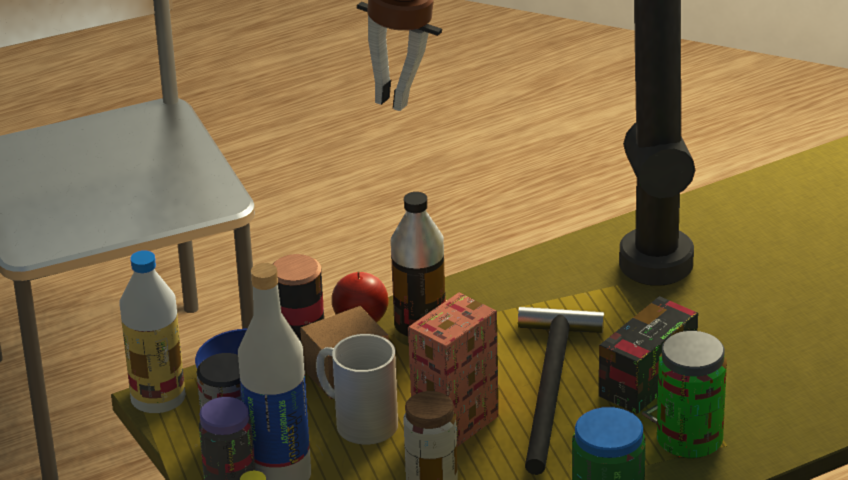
Question: Estimate the distance from the camera to point (344, 295). A rough figure will do.
Answer: 333 cm

Question: is the bottle near (274, 384) closer than 650 cm to the camera
(Y/N)
Answer: Y

Question: what depth is point (167, 397) at
A rough figure will do.
Answer: 322 cm

Question: How far is the jar near (226, 439) from where the picture was taken? A rough figure will do.
Answer: 301 cm

Question: In this picture, how far from the camera is the hammer near (552, 371)? A rough figure will do.
Answer: 323 cm

Question: Depth estimate for the mug near (362, 387), please. A rough figure will do.
Answer: 312 cm

Question: From the camera, how far is point (267, 298)? A rough figure will do.
Answer: 296 cm

